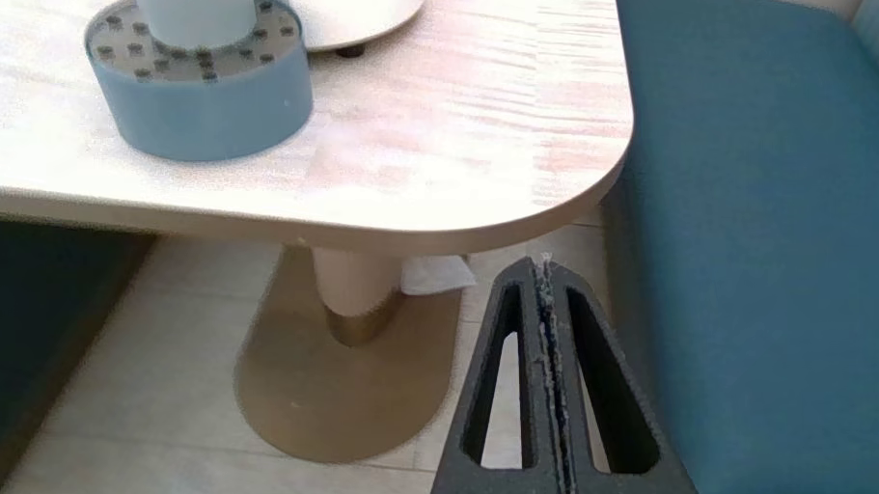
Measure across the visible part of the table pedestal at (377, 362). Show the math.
True size ≈ 38.7 cm
Endpoints: (245, 344), (449, 373)
Size in pixels = √((449 − 245)² + (373 − 344)²) = 206 px
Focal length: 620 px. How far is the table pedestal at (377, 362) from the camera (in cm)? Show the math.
Depth = focal length × true size / size in pixels = 620 × 38.7 / 206 = 116.5 cm
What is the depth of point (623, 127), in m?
0.411
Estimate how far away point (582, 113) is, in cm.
41.8
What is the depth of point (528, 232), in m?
0.353
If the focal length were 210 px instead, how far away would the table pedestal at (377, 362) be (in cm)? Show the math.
Depth = focal length × true size / size in pixels = 210 × 38.7 / 206 = 39.5 cm
